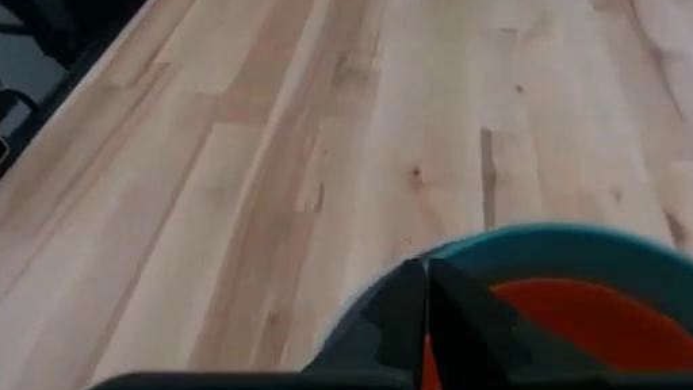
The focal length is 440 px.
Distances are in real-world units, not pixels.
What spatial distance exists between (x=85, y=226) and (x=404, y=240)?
0.725 ft

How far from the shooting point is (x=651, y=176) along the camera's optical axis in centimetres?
32.1

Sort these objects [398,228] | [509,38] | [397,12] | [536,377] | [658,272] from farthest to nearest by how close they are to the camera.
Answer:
1. [397,12]
2. [509,38]
3. [398,228]
4. [658,272]
5. [536,377]

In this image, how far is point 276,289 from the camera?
281mm

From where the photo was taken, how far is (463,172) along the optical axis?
0.332 metres

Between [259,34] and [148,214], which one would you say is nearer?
[148,214]

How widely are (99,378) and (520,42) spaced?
44.4 cm

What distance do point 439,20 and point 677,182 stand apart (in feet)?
0.901

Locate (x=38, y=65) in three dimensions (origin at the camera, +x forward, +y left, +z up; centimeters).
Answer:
(189.1, 125.4, 52.8)

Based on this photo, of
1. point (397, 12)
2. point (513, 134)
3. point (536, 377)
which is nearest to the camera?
point (536, 377)

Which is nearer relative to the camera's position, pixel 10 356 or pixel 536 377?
pixel 536 377

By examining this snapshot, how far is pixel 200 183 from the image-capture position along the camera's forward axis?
1.108ft

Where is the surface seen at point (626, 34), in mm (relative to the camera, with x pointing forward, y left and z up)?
(435, -291, 167)

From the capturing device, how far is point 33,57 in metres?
1.926

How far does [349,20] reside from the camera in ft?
1.528

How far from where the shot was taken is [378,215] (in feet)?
1.024

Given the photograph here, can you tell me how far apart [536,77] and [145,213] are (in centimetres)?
35.1

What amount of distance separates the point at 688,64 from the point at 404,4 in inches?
11.54

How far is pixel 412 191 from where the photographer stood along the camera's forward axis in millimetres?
324

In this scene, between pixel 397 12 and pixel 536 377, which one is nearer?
pixel 536 377

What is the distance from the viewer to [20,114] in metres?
0.375

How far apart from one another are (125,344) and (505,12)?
1.520 feet

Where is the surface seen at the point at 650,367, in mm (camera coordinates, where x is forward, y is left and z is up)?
(148, -109, -62)
